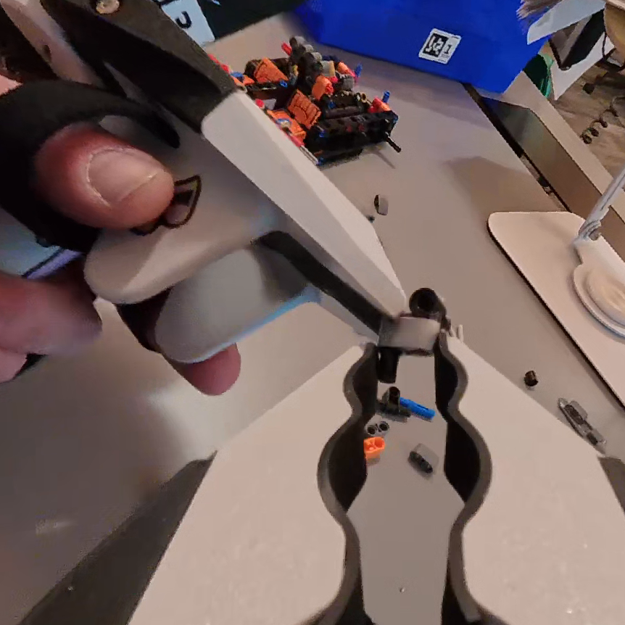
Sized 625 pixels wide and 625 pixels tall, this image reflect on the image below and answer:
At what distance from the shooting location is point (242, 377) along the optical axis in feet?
0.963

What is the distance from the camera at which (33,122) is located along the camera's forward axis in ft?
0.510

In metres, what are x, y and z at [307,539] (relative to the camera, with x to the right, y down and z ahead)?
(0.000, 0.031, 0.076)

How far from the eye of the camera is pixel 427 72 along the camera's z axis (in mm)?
659

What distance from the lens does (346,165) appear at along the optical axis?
0.466 meters

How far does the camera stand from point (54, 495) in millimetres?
225

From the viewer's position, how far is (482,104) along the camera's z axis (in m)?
0.681

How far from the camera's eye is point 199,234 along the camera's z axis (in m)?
0.156

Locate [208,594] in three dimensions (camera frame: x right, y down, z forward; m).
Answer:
(-0.012, 0.035, 0.070)

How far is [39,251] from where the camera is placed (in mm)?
187

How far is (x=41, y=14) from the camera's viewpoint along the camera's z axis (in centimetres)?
18.7

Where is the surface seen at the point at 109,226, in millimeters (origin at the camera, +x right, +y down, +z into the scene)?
(-48, -19, 159)
